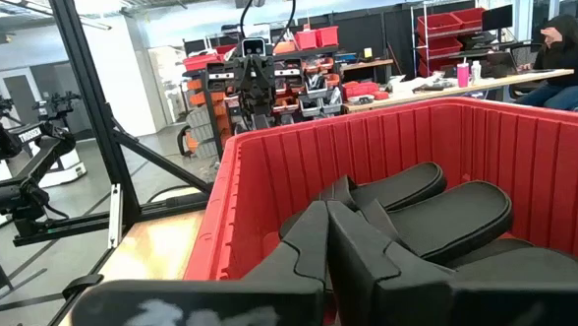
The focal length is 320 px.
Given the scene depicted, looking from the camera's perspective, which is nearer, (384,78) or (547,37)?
(547,37)

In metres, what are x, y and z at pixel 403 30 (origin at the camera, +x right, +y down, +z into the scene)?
(1.705, -1.975, 4.660)

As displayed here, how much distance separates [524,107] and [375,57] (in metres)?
4.58

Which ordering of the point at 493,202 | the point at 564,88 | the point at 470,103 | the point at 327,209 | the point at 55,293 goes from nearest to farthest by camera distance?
the point at 327,209
the point at 493,202
the point at 470,103
the point at 55,293
the point at 564,88

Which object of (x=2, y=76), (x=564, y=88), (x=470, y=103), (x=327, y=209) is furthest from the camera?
(x=2, y=76)

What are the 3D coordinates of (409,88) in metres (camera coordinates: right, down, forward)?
(0.988, -0.612, 2.579)

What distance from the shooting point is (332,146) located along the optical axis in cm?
58.8

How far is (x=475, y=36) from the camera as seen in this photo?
14.392ft

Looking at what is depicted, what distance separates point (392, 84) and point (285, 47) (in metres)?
1.03

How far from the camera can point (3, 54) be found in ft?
14.40

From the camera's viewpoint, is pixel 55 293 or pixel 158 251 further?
pixel 55 293

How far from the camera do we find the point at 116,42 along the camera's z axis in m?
5.08

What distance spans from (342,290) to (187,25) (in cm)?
583.2

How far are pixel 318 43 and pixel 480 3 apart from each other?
13.528 feet

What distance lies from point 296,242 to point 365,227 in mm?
20

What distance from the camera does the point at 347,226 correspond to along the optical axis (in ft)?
0.27

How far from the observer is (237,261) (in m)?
0.24

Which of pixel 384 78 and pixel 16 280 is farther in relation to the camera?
pixel 384 78

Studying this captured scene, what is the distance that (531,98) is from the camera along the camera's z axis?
279.0 cm

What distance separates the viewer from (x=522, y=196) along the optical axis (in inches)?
17.68

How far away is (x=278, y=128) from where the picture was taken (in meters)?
0.58

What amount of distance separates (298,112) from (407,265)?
2349 millimetres

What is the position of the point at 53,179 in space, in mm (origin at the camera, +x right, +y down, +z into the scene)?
(-3153, 224, 4249)
